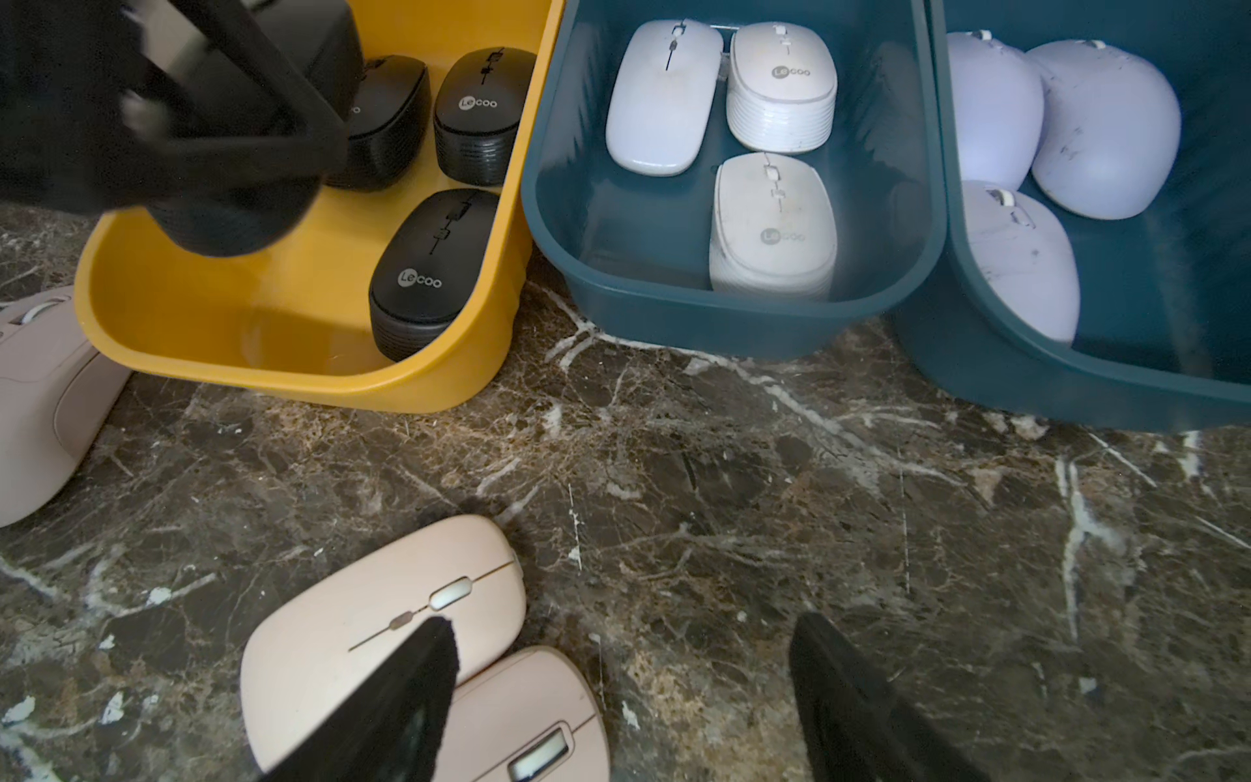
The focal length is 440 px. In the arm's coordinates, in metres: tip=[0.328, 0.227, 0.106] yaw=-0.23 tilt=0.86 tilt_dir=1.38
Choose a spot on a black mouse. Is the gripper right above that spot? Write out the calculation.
Black mouse: pixel (479, 101)
Where the gripper would land: (635, 612)
Offset right in the picture ≈ -0.082 m
Offset up in the picture ≈ 0.233 m
Picture right, in the arm's axes = (cos(yaw), sin(yaw)) = (cos(-0.23), sin(-0.23)) = (0.974, -0.228)
Picture up, in the arm's axes = (-sin(yaw), cos(yaw)) = (0.228, 0.974)
Move = offset right × picture right + offset up × picture up = -0.082 × (0.974, -0.228) + 0.233 × (0.228, 0.974) = (-0.027, 0.246) m
New position = tip + move = (0.328, 0.227) + (-0.027, 0.246) = (0.301, 0.473) m
Length of the move = √((-0.027)² + 0.246²) = 0.247 m
Lined up (within 0.02 m)? 0.247 ≥ 0.02, so no
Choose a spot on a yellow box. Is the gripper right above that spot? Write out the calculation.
Yellow box: pixel (258, 321)
Where the gripper would land: (635, 612)
Offset right in the picture ≈ -0.197 m
Offset up in the picture ≈ 0.127 m
Picture right, in the arm's axes = (cos(yaw), sin(yaw)) = (cos(-0.23), sin(-0.23)) = (0.974, -0.228)
Picture up, in the arm's axes = (-sin(yaw), cos(yaw)) = (0.228, 0.974)
Move = offset right × picture right + offset up × picture up = -0.197 × (0.974, -0.228) + 0.127 × (0.228, 0.974) = (-0.163, 0.169) m
New position = tip + move = (0.328, 0.227) + (-0.163, 0.169) = (0.165, 0.396) m
Length of the move = √((-0.163)² + 0.169²) = 0.235 m
Lined up (within 0.02 m)? 0.235 ≥ 0.02, so no
